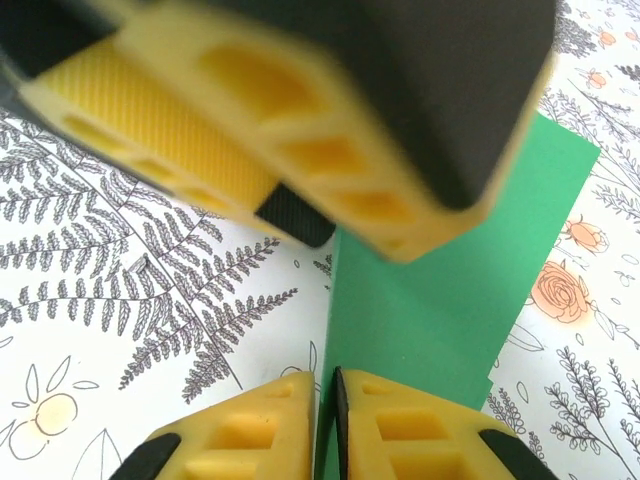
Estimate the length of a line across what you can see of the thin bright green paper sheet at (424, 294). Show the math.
Actual span ≈ 7.3 cm
Edge pixels: (334, 253), (507, 333)
Apparent span = sqrt((507 - 334)^2 + (333 - 253)^2) = 191 px
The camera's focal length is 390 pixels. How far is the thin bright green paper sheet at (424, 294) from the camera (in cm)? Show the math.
Distance = focal length * actual span / apparent span = 390 * 7.3 / 191 = 14.9 cm
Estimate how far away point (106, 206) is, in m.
0.140
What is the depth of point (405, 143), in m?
0.035
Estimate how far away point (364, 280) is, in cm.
13.5
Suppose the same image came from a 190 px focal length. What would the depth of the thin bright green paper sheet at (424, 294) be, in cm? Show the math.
Distance = focal length * actual span / apparent span = 190 * 7.3 / 191 = 7.3 cm
